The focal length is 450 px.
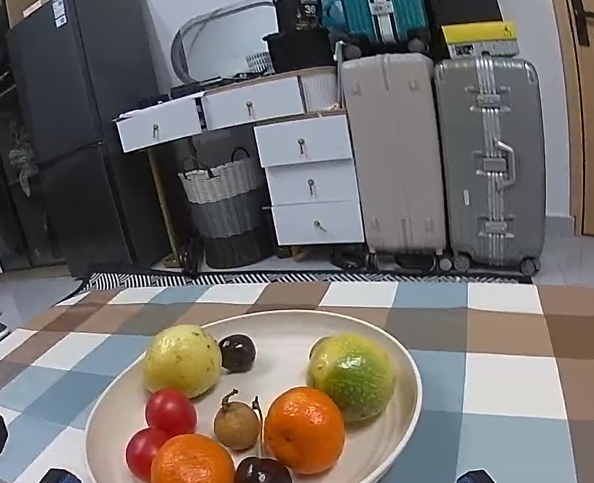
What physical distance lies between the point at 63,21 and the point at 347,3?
48.25 inches

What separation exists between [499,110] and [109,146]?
1.560 metres

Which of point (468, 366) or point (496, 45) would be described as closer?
point (468, 366)

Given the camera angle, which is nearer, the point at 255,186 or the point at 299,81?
the point at 299,81

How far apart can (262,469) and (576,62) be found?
6.578 ft

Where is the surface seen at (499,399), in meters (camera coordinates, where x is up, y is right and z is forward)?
(-0.088, 0.123, 0.236)

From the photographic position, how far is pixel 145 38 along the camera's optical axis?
207.4 centimetres

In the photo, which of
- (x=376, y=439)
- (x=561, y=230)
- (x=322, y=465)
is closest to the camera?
(x=322, y=465)

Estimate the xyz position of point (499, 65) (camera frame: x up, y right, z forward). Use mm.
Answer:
(582, 623, 1227)

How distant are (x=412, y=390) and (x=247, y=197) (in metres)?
1.626

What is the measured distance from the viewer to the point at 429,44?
55.84 inches

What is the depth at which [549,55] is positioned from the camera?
5.095 ft

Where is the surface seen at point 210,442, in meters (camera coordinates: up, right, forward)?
(-0.093, -0.040, 0.190)

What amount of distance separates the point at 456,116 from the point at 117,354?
129.3 cm

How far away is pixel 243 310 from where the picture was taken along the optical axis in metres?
0.405

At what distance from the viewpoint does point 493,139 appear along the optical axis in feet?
4.310

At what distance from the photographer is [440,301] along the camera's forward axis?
36.2cm

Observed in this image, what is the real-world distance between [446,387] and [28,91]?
2.333 metres

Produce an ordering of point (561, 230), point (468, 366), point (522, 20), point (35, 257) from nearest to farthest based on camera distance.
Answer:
point (468, 366), point (522, 20), point (561, 230), point (35, 257)

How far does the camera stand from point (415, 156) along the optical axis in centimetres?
145.8

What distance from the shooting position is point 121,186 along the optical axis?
191.0 cm

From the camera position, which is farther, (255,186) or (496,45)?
(255,186)

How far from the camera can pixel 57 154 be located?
196.3 cm
